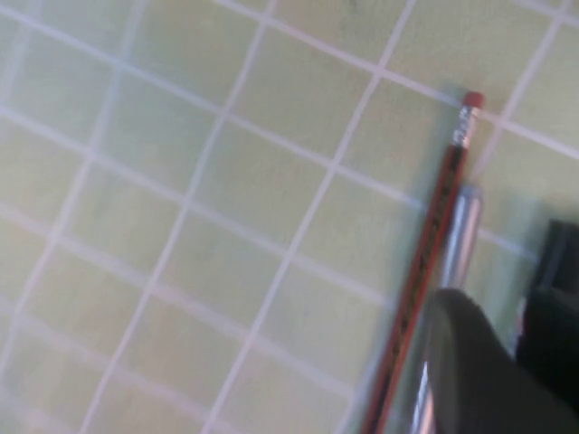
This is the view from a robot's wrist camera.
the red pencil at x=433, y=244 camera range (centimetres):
20.4
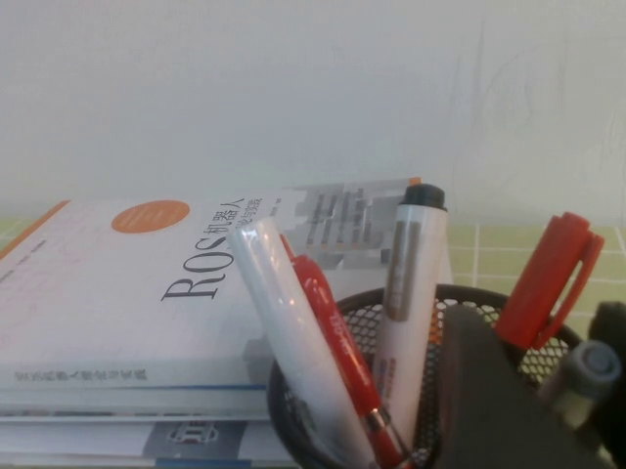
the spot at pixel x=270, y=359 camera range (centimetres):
24.9
